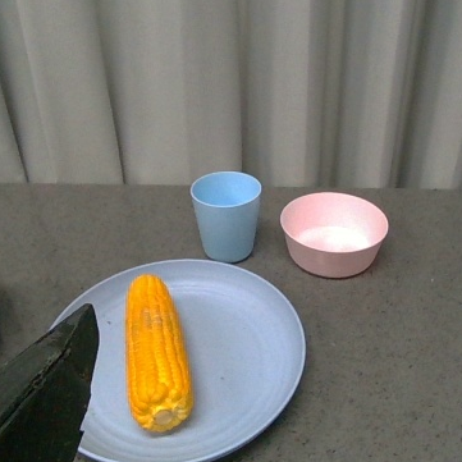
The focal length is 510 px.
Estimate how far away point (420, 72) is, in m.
0.683
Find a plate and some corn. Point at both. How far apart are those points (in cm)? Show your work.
Plate: pixel (243, 332), depth ≈ 47.5 cm
Corn: pixel (158, 375), depth ≈ 37.6 cm
Difference across the image ≈ 6.2 cm
Depth difference = 47.5 - 37.6 = 9.9 cm
Straight-line distance = √(difference across the image² + depth difference²) = √(6.2² + 9.9²) = 11.7 cm
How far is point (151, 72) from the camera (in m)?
0.657
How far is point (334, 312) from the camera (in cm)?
50.5
